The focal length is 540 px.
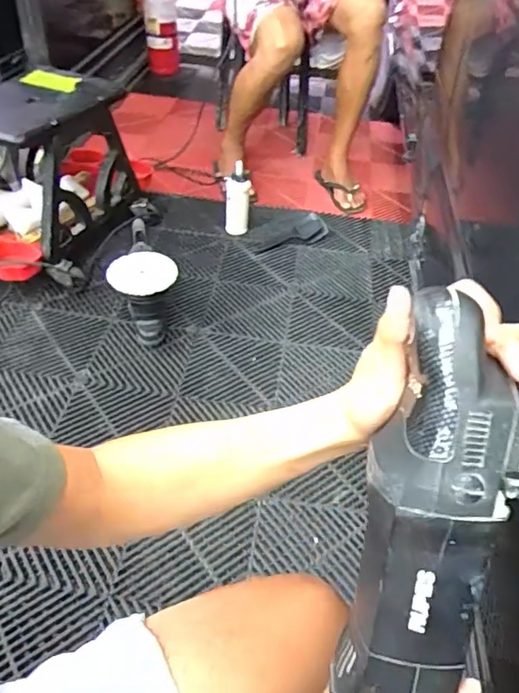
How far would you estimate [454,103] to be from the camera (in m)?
1.83

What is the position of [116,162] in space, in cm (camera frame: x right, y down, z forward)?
(-36.8, -47.3, 138.5)

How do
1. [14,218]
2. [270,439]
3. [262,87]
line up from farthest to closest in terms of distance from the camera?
1. [262,87]
2. [14,218]
3. [270,439]

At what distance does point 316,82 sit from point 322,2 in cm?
102.5

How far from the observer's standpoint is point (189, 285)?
1329 mm

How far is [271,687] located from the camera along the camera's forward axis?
46.2cm

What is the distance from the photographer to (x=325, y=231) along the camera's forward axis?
4.894 ft

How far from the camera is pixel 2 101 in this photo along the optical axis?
1192 millimetres

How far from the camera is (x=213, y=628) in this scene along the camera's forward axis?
47.0 cm

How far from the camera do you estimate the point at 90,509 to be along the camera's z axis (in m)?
0.39

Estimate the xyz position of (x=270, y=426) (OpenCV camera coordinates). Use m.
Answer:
(0.008, 0.058, 0.389)

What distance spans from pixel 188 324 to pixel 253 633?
81.7 cm

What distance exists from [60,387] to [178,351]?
0.821 ft

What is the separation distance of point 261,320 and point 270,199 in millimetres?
677

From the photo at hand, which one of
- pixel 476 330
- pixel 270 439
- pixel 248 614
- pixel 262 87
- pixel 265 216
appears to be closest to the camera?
pixel 476 330

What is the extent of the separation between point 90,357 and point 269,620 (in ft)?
2.54

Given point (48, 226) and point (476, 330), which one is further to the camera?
point (48, 226)

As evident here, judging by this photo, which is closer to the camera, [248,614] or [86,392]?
[248,614]

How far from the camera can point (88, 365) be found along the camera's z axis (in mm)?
1107

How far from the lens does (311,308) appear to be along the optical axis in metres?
1.31

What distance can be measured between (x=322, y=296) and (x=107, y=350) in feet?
1.74

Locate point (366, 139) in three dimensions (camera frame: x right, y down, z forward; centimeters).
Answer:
(42.2, -81.2, 211.4)

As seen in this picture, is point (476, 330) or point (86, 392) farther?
point (86, 392)
